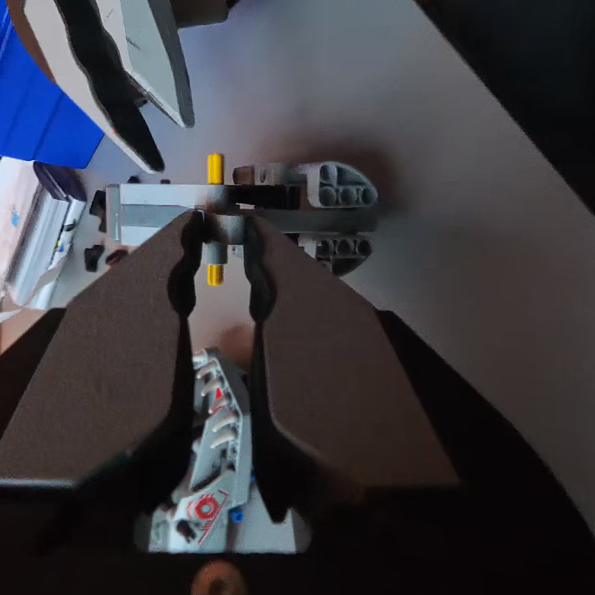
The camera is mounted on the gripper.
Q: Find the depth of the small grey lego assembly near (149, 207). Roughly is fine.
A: 16 centimetres.
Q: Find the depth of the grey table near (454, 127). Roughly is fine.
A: 17 centimetres.
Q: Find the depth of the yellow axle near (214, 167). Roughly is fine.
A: 16 centimetres.
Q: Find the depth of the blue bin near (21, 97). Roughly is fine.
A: 33 centimetres.
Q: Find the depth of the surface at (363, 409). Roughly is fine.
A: 8 centimetres.
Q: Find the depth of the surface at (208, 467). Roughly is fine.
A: 20 centimetres.
